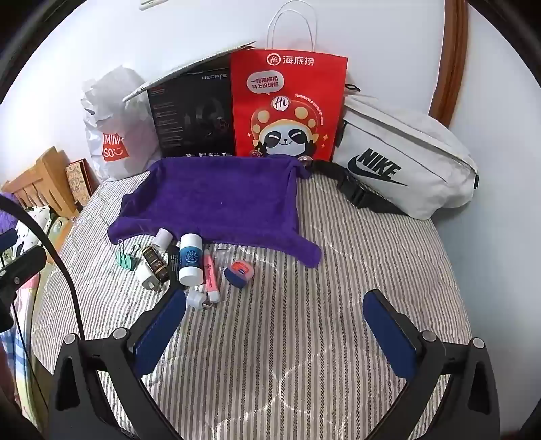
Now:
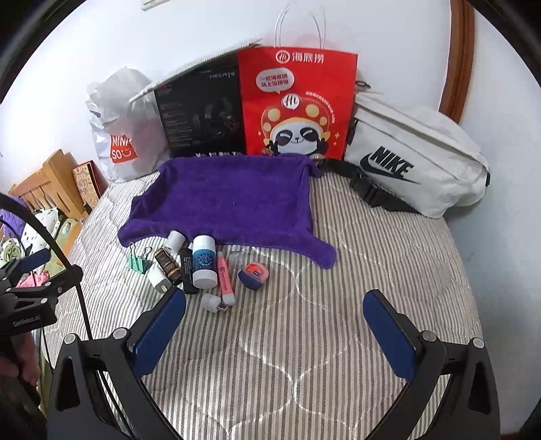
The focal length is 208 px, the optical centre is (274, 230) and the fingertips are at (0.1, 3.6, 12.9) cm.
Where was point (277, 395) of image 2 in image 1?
[262, 393]
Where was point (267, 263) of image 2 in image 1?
[253, 261]
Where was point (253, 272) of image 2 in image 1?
[239, 270]
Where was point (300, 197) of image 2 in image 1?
[287, 198]
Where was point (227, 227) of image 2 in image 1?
[215, 226]
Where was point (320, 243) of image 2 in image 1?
[306, 242]
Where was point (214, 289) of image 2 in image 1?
[200, 286]
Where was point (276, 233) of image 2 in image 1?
[263, 232]
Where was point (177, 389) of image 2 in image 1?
[162, 386]
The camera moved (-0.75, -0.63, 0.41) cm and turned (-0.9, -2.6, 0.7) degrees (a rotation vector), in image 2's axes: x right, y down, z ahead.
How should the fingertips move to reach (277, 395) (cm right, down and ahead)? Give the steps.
Same point in image 1: (262, 393)
Lens distortion: too large to triangulate
Depth ~ 19.2 cm
Right of the camera ~ 0.3 cm
Down from the camera ~ 19.9 cm
From the fingertips = (right, down, depth) - fingertips = (0.3, 19.9, 19.2) - (0.1, 3.6, 12.9) = (0.2, 16.3, 6.3) cm
Is that point where the fingertips would close? no
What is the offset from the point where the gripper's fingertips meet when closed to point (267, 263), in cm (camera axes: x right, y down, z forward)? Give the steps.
Same point in image 1: (253, 261)
Lens distortion: small
With the camera's turn undone = (253, 261) rotated by (0.9, 2.6, -0.7) degrees = (263, 258)
Parallax in y = 258 - 263 = -5 px, too small to triangulate
Depth ~ 31.5 cm
Right of the camera = (x - centre x) * depth / focal length = (267 - 274) * 31.5 / 208 = -1.1 cm
Down from the camera = (y - centre y) * depth / focal length = (263 - 230) * 31.5 / 208 = 5.0 cm
From the fingertips = (right, down, depth) - fingertips = (-1.1, 5.0, 31.5) - (0.1, 3.6, 12.9) = (-1.2, 1.4, 18.6) cm
Is that point where the fingertips would close? no
